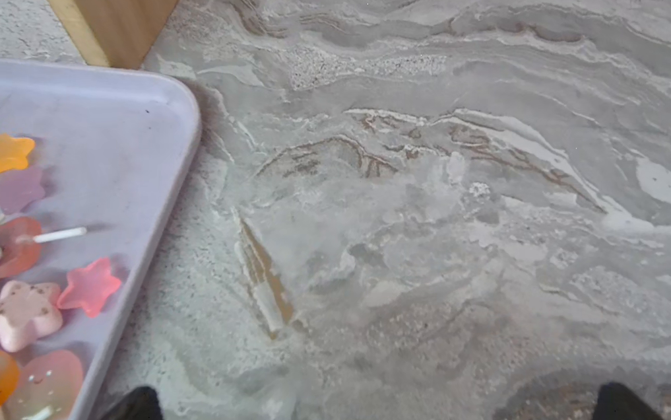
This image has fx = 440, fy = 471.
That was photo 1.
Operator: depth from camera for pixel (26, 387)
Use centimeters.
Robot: About 16.8 cm from the camera.
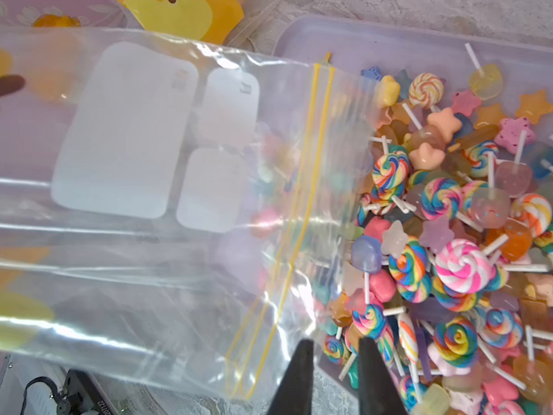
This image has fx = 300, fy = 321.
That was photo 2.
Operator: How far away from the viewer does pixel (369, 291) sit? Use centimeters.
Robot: It's 19.5 cm away.
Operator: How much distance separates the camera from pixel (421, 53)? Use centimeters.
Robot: Somewhere near 22.1 cm.
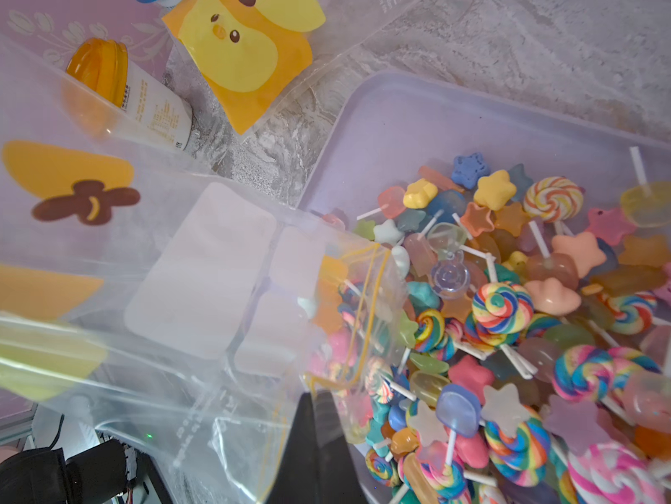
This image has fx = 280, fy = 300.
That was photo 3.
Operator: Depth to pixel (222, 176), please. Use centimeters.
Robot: Pixel (222, 176) sits about 32.7 cm away.
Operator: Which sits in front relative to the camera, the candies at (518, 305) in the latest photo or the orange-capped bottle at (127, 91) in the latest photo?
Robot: The candies are in front.
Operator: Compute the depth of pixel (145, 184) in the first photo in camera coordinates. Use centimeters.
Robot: Maybe 21.0 cm.
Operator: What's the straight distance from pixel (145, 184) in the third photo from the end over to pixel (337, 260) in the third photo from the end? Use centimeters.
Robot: I get 9.5 cm.
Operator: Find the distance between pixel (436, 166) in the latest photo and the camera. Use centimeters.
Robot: Roughly 21.9 cm.
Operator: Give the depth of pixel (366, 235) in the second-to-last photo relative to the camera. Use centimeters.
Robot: Approximately 19.0 cm.
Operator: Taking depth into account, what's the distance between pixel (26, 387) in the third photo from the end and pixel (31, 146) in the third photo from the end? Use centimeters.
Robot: Just about 10.6 cm.
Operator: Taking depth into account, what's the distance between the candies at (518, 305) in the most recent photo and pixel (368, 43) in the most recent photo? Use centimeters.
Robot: Around 23.2 cm.
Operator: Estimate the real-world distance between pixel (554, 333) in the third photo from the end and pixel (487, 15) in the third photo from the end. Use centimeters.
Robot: approx 18.4 cm
